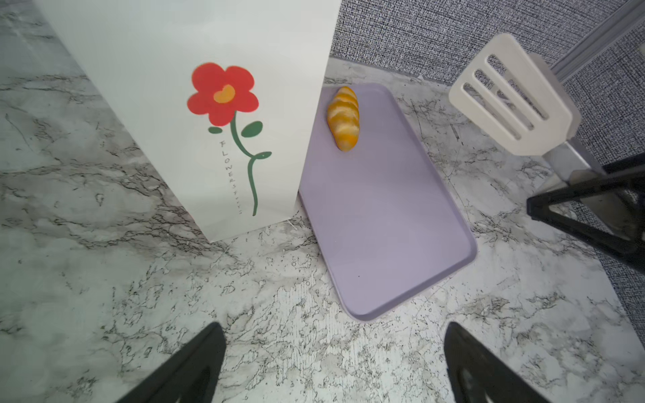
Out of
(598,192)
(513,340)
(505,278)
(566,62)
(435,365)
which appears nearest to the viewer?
(598,192)

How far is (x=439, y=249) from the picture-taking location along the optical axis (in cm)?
37.8

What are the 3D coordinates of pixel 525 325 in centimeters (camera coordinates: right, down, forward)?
(31.9, 18.5, 37.2)

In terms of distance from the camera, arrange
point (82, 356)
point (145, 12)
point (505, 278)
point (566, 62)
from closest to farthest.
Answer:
point (145, 12) → point (82, 356) → point (505, 278) → point (566, 62)

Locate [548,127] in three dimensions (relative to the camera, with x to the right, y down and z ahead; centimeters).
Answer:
(16.5, -5.7, 17.3)

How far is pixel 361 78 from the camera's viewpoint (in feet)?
1.64

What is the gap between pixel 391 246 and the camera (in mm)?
355

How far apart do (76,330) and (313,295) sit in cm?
24.2

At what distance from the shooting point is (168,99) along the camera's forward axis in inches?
4.55

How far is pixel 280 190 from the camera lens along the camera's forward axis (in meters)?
0.25

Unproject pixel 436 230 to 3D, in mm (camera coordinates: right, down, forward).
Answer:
(180, 39, 391)

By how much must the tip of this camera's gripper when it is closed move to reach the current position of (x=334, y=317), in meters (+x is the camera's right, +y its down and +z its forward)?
(0.003, 0.086, 0.202)

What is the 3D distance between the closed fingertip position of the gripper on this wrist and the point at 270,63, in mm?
131

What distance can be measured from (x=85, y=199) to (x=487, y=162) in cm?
69.1

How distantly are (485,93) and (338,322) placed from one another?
11.09 inches

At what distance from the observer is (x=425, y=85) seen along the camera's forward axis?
1.823 feet

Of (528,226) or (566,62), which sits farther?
(566,62)

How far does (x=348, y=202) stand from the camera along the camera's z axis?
0.36 m

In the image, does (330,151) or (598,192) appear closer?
(598,192)

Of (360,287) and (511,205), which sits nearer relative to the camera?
(360,287)

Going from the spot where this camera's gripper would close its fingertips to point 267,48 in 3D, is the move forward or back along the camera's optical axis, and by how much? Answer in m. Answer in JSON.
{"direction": "forward", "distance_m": 0.022}

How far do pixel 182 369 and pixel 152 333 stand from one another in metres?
0.24

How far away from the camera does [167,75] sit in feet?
0.35

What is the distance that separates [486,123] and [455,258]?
0.24 m

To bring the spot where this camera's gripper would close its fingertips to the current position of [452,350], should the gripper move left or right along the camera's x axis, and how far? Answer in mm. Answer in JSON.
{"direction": "right", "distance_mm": 47}

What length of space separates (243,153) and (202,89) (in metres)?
0.06

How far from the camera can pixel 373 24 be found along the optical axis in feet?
1.60
